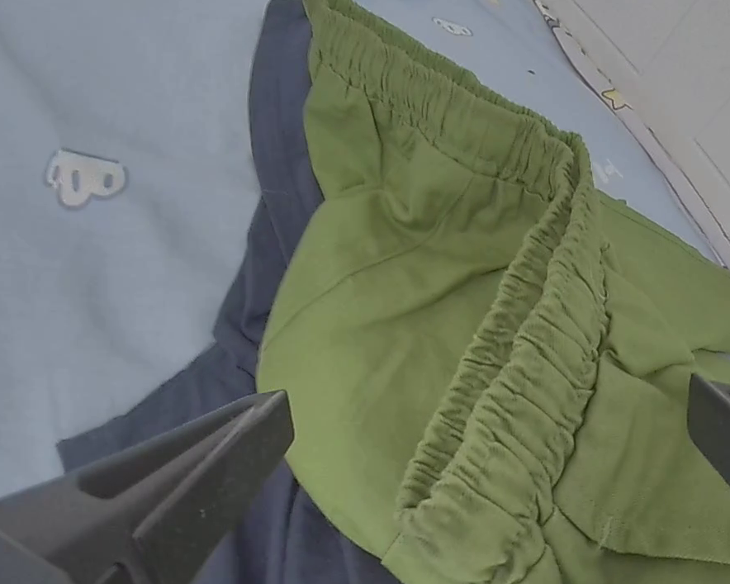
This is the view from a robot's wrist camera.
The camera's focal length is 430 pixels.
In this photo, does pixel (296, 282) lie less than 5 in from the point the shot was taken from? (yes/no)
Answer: no
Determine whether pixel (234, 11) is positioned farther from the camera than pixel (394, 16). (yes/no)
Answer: no
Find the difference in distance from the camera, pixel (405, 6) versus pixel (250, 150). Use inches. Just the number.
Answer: 6.6
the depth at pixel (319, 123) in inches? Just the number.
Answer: 9.5
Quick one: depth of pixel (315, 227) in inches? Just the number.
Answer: 8.2
